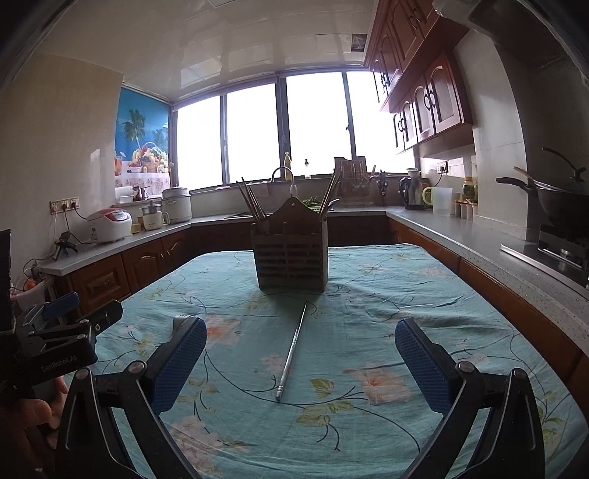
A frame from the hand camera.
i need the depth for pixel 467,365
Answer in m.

It's about 0.060 m away.

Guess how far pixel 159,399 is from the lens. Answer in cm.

Its depth is about 5.7 cm.

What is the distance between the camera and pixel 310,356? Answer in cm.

The depth is 24.1 cm.

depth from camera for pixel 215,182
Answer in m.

About 2.057 m from the camera.

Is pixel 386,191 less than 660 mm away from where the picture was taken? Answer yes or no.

No

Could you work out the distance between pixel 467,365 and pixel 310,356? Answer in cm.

Around 20.3 cm, point to point.

